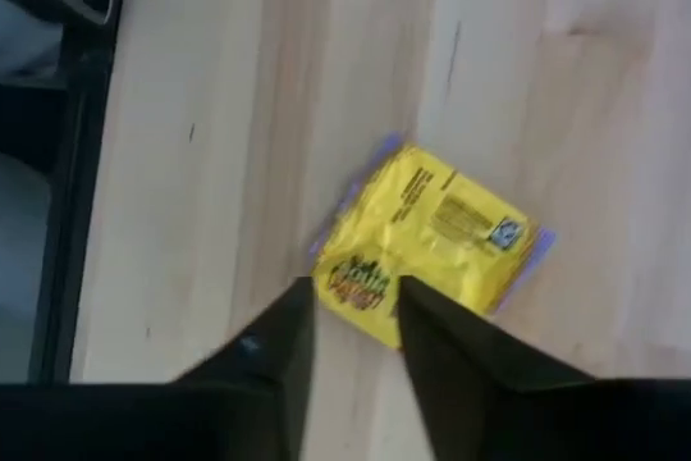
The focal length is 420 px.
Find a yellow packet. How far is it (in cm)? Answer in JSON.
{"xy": [431, 250], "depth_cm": 16.8}
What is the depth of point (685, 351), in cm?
16.5
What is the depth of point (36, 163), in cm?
19.0
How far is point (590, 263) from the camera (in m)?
0.168
